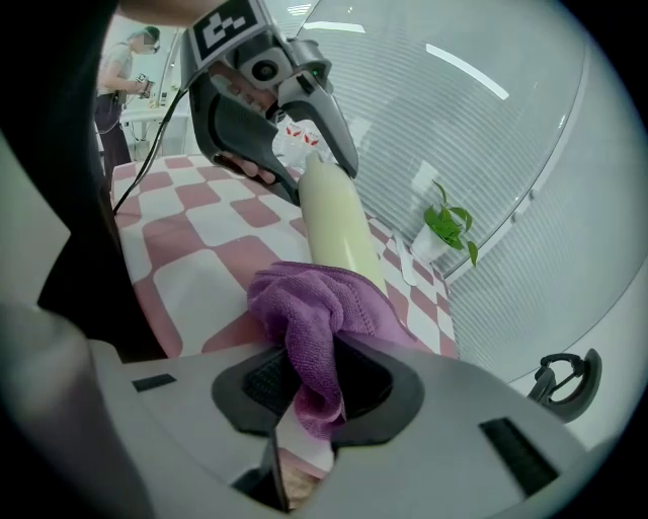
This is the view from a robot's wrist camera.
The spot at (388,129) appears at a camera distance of 41 centimetres.
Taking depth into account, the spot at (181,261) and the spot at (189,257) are 1 centimetre apart.
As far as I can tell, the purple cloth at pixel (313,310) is 9 centimetres from the camera.
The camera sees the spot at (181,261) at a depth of 13 centimetres.
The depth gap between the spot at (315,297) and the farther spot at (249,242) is 10 centimetres.
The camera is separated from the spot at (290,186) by 14 centimetres.
